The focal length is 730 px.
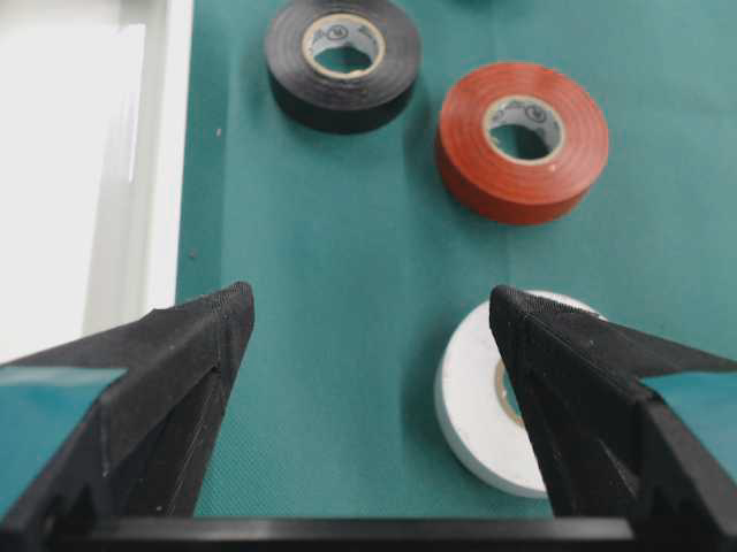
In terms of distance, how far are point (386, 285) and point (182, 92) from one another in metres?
0.112

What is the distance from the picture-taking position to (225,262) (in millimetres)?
302

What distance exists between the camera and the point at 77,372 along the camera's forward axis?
4.08 inches

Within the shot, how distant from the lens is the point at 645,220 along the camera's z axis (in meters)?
0.328

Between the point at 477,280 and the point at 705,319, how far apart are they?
98mm

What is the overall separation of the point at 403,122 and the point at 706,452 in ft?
0.890

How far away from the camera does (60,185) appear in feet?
1.016

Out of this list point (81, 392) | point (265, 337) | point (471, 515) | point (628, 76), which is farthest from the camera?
point (628, 76)

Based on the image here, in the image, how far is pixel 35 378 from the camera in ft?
0.327

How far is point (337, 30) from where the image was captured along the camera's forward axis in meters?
0.343

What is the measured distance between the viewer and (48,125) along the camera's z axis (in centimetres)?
32.1

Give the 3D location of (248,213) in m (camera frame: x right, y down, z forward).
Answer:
(-0.046, -0.025, 0.313)

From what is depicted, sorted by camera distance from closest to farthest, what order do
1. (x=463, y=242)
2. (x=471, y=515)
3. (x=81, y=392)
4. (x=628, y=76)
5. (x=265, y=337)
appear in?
(x=81, y=392), (x=471, y=515), (x=265, y=337), (x=463, y=242), (x=628, y=76)

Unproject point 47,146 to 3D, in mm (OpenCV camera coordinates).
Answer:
(-134, -54, 317)

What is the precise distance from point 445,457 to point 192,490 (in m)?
0.160

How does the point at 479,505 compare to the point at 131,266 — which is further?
the point at 131,266

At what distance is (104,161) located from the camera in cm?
31.7

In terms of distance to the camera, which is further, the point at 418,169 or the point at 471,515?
the point at 418,169

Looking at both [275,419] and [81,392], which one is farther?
[275,419]

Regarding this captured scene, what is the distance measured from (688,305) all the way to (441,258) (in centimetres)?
10.7

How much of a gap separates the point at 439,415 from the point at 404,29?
17.7 cm

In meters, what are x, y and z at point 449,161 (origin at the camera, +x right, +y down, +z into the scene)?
(0.040, -0.047, 0.311)

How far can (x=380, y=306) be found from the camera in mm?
300
